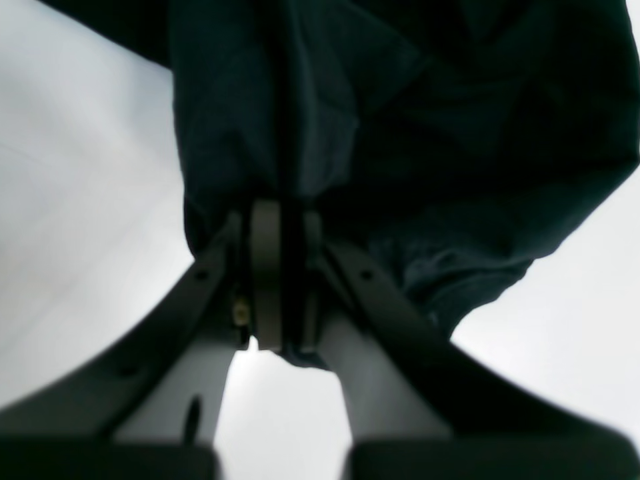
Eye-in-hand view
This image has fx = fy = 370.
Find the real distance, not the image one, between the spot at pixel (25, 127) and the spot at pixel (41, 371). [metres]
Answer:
The distance is about 0.146 metres.
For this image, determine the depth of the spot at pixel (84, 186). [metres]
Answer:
Roughly 0.206 metres.
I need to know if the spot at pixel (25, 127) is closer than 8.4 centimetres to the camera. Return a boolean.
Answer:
False
